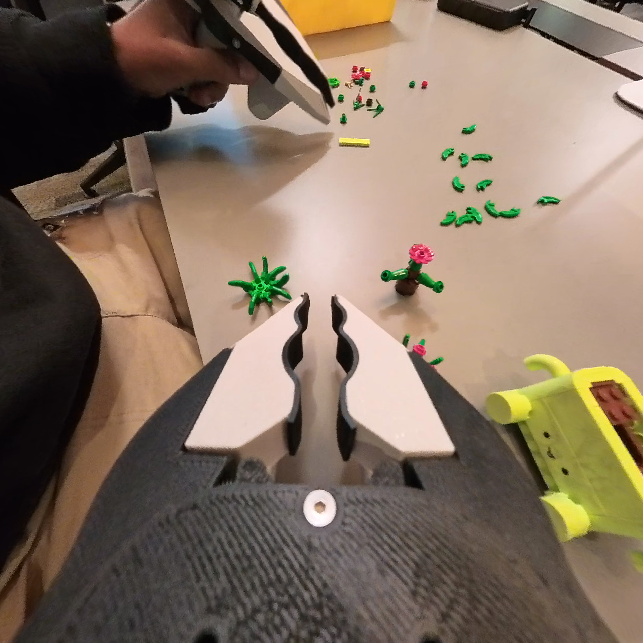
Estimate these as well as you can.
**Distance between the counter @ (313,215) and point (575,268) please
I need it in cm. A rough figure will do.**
21 cm.

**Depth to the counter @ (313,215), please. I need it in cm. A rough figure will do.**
24 cm.

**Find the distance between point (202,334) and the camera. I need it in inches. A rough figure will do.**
7 in.

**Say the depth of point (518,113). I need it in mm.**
308 mm.

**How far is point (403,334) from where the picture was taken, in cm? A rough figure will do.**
18 cm.

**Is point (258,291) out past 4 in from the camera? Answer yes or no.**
Yes.

